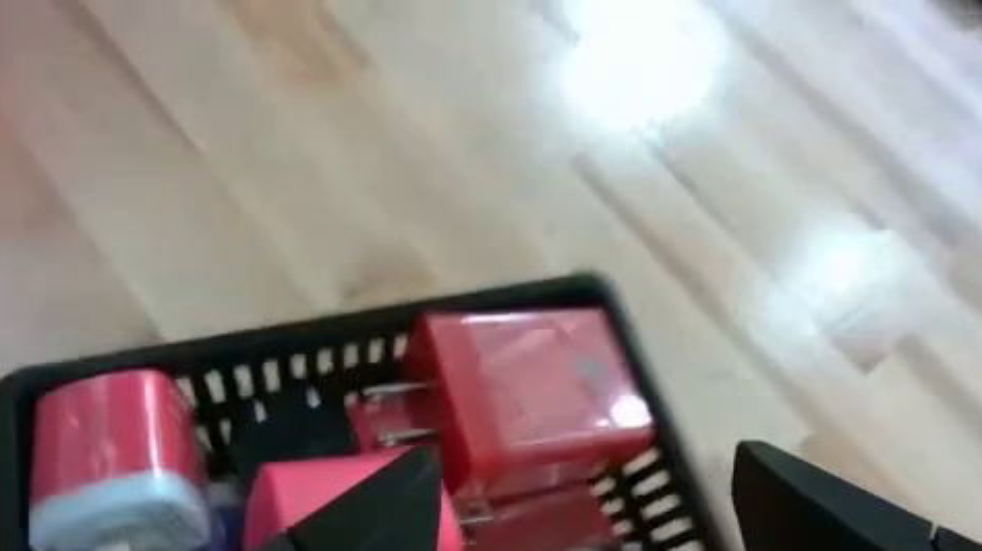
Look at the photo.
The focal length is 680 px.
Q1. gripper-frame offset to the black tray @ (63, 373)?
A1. left 11.6 centimetres / up 0.3 centimetres / forward 4.1 centimetres

